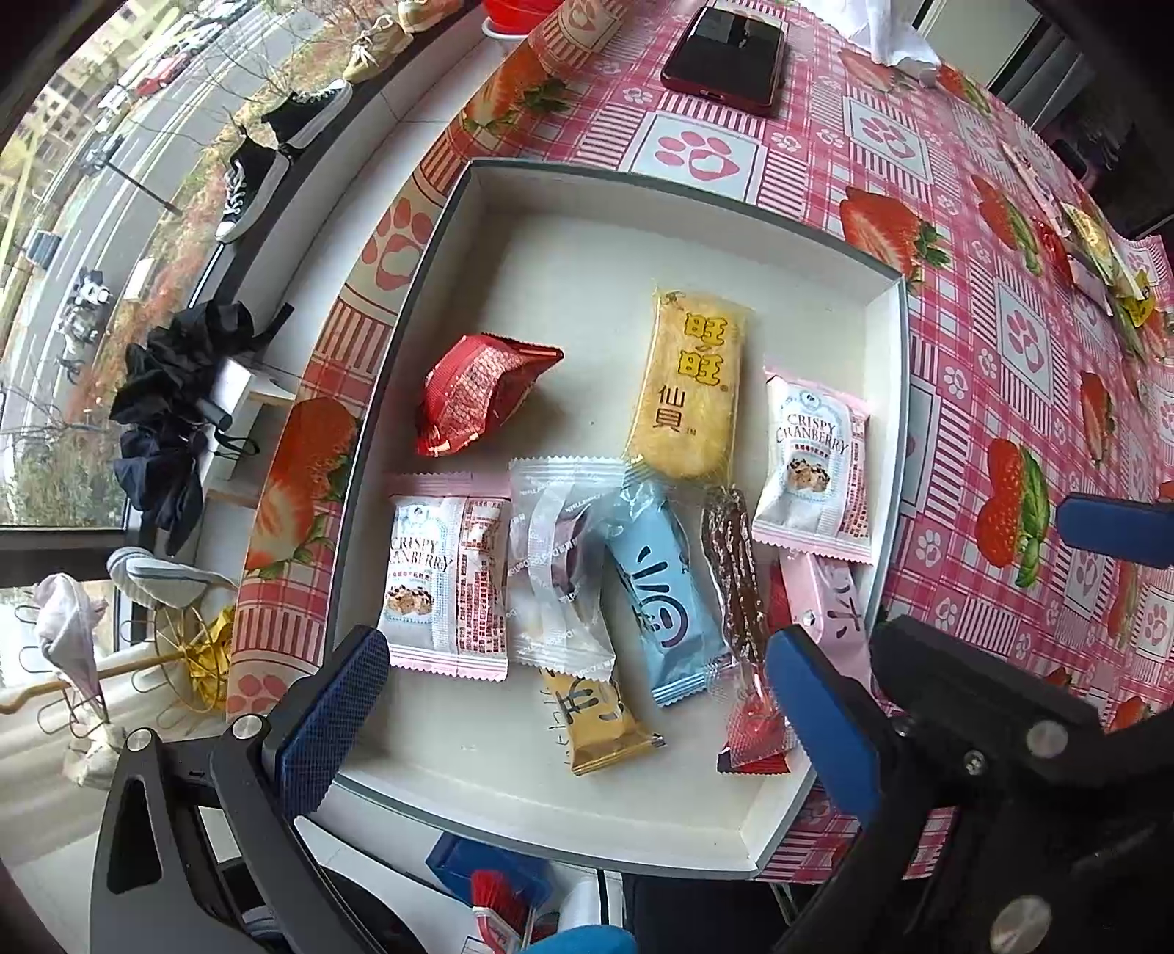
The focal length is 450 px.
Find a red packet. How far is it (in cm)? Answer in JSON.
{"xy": [478, 392], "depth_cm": 15.5}
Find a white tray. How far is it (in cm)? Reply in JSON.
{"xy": [682, 219], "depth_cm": 17.0}
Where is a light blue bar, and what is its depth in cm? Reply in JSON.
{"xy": [660, 595], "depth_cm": 16.0}
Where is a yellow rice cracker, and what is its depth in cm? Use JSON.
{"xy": [690, 386], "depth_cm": 16.0}
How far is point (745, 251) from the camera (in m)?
0.18
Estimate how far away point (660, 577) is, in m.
0.16
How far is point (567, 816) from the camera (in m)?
0.17
